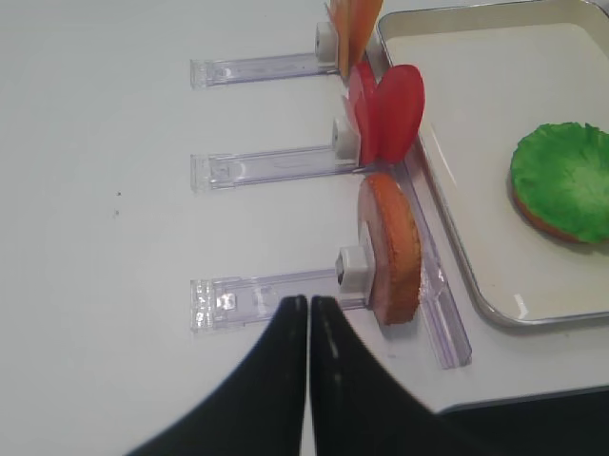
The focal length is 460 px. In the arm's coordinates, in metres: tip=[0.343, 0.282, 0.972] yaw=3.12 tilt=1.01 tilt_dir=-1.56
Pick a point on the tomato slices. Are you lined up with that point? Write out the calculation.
Tomato slices: pixel (388, 112)
Where the gripper would land if lowered vertically: (322, 451)
Error right in the image ≈ 0.062 m
Error up in the image ≈ 0.237 m
Image right, in the arm's axes = (cos(yaw), sin(yaw)) = (cos(3.12), sin(3.12)) = (-1.000, 0.022)
Image up, in the arm's axes = (-sin(yaw), cos(yaw)) = (-0.022, -1.000)
Move = error right × image right + error up × image up = 0.062 × (-1.000, 0.022) + 0.237 × (-0.022, -1.000) = (-0.067, -0.236) m
Target = tip + move = (0.343, 0.282) + (-0.067, -0.236) = (0.276, 0.046) m
Length of the move = √((-0.067)² + (-0.236)²) = 0.245 m
Lined up (within 0.02 m)? 0.245 ≥ 0.02, so no
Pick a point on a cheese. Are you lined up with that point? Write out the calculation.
Cheese: pixel (354, 27)
Where the gripper would land if lowered vertically: (322, 451)
Error right in the image ≈ 0.041 m
Error up in the image ≈ 0.343 m
Image right, in the arm's axes = (cos(yaw), sin(yaw)) = (cos(3.12), sin(3.12)) = (-1.000, 0.022)
Image up, in the arm's axes = (-sin(yaw), cos(yaw)) = (-0.022, -1.000)
Move = error right × image right + error up × image up = 0.041 × (-1.000, 0.022) + 0.343 × (-0.022, -1.000) = (-0.049, -0.342) m
Target = tip + move = (0.343, 0.282) + (-0.049, -0.342) = (0.294, -0.060) m
Length of the move = √((-0.049)² + (-0.342)²) = 0.345 m
Lined up (within 0.02 m)? 0.345 ≥ 0.02, so no
